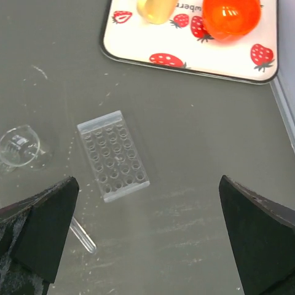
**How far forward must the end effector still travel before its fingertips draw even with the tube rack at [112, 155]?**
17.7 centimeters

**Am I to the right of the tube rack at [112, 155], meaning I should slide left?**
yes

